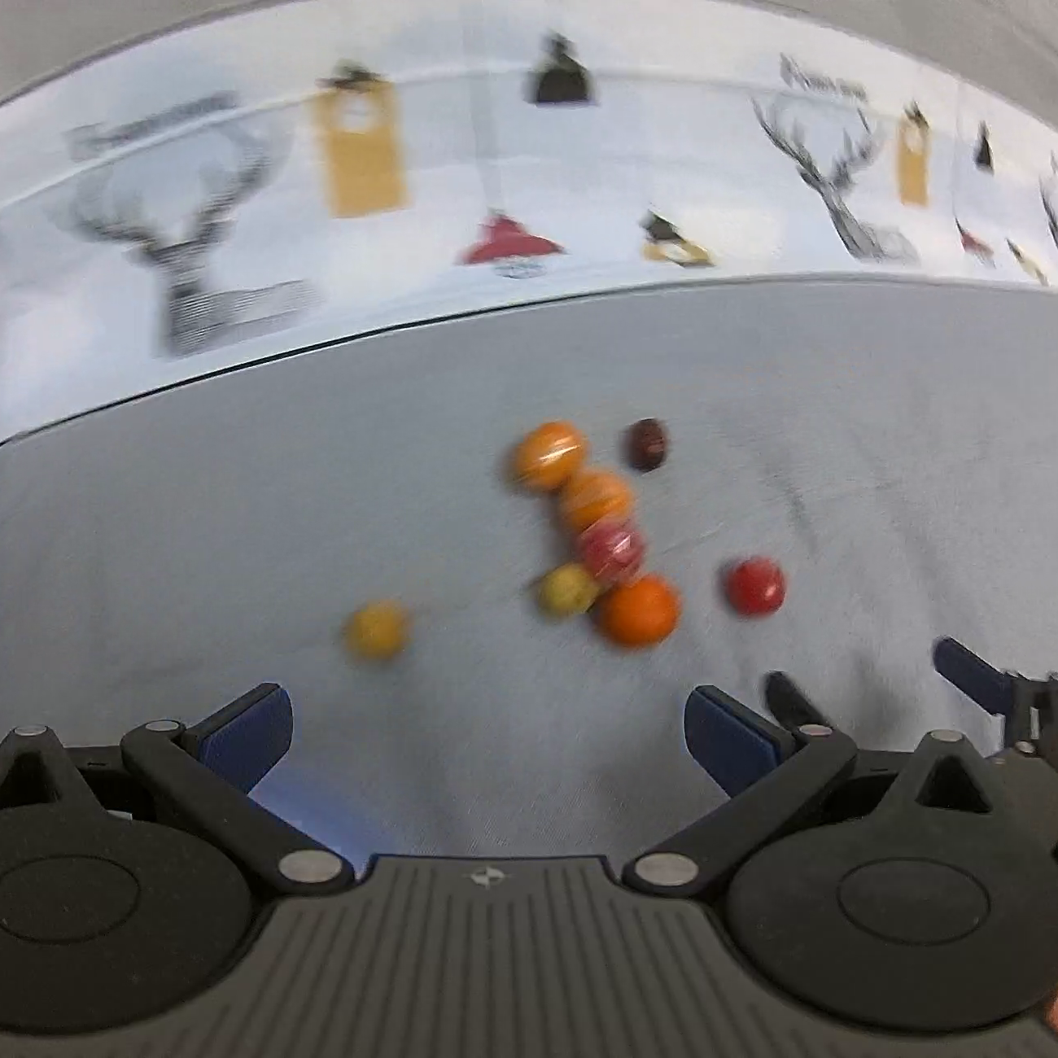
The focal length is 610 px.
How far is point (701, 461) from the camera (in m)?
0.342
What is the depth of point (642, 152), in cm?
43.0
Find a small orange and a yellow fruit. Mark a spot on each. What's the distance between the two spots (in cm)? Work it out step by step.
Small orange: at (553, 453), depth: about 31.6 cm
Yellow fruit: at (377, 633), depth: about 27.5 cm
Difference across the image: about 12.3 cm
Depth difference = 31.6 - 27.5 = 4.1 cm
Straight-line distance = sqrt(difference across the image^2 + depth difference^2) = sqrt(12.3^2 + 4.1^2) = 13.0 cm
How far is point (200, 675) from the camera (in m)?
0.274
